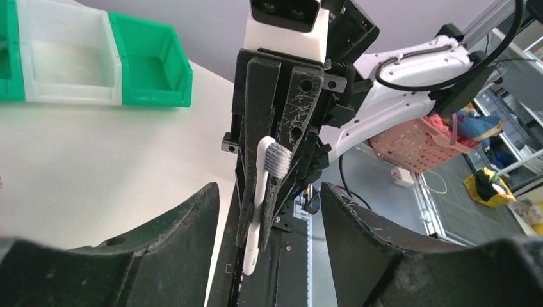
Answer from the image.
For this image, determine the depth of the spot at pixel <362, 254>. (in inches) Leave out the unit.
3.0
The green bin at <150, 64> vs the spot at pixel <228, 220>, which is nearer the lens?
spot at pixel <228, 220>
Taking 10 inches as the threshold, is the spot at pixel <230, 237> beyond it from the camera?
yes
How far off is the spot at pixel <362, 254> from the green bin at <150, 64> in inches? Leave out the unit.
24.3
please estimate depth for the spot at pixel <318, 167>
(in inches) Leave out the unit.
17.8
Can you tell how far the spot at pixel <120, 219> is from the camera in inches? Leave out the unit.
14.8
